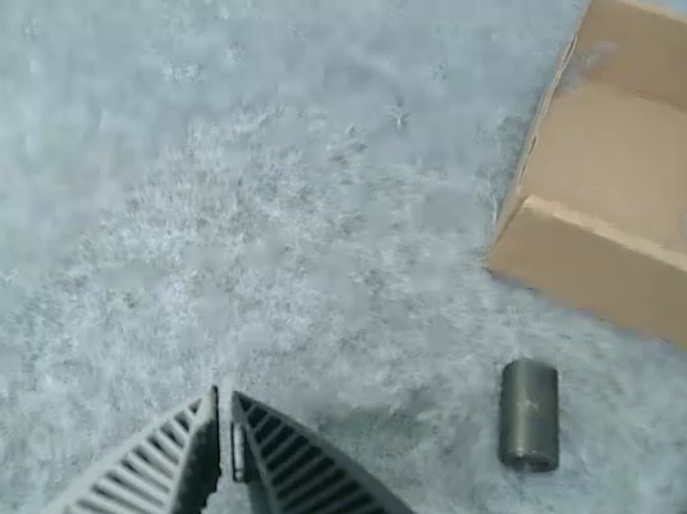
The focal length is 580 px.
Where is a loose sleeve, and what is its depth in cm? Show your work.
Location: (530, 415)
Edges: (528, 359), (528, 472)
Span in pixels = 472 - 359 = 113 px
Physical span ≈ 3.7 cm
Depth = focal length · physical span / span in pixels = 580 · 3.7 / 113 = 19.0 cm
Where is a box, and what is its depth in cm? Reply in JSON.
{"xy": [595, 262], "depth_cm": 21.0}
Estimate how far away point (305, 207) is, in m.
0.239
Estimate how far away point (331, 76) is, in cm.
28.1
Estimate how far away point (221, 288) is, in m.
0.219
